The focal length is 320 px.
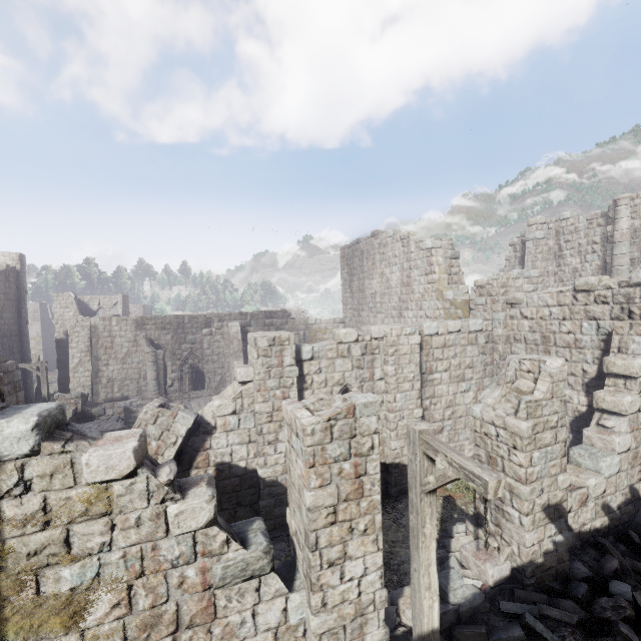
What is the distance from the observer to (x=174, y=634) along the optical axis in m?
4.57

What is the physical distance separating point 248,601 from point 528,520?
18.5 ft

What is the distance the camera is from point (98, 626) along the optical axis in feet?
13.9

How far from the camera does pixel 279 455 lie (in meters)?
9.87

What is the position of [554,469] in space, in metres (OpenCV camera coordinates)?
(5.00, 3.18, 6.86)

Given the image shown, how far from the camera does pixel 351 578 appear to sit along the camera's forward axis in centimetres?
520

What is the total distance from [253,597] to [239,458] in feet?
16.5

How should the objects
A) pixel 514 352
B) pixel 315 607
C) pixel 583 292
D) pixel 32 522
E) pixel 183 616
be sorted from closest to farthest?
pixel 32 522
pixel 183 616
pixel 315 607
pixel 583 292
pixel 514 352

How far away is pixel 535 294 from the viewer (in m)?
12.0

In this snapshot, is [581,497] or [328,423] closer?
[328,423]

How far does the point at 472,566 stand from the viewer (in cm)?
711

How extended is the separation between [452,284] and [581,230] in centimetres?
864

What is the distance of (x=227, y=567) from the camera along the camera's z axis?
4.78m

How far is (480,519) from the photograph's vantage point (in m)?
7.70

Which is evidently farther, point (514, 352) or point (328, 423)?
point (514, 352)

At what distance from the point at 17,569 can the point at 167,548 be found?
5.42 ft

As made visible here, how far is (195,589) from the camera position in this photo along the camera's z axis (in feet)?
15.3

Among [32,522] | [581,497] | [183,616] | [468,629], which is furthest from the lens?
[581,497]

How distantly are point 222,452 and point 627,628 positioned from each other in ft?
31.3

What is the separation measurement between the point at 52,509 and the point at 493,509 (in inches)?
325

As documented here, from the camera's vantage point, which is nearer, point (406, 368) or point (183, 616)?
point (183, 616)

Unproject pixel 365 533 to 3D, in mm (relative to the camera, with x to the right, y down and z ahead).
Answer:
(734, 3507, 5281)

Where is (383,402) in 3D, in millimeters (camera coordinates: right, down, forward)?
(2249, 2933, 11516)
